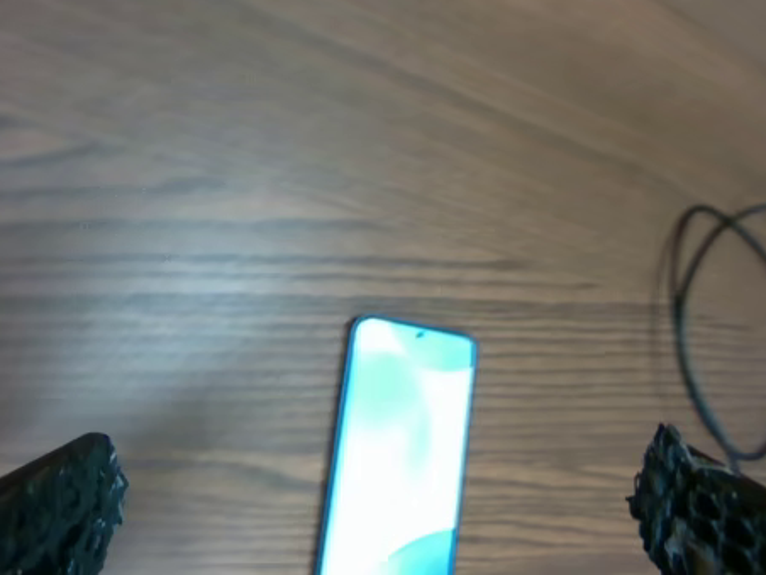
Question: Determine, in the wrist camera frame, whether the TCP must shift up or down to point straight at the phone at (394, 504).
Answer: down

Question: what is distance of the phone to the camera
Report lengths in millimeters. Just the number.
Answer: 268

Question: From the jaws, how far left or right is the phone (millimeters)? Just the number. Positive means right.
Answer: 3

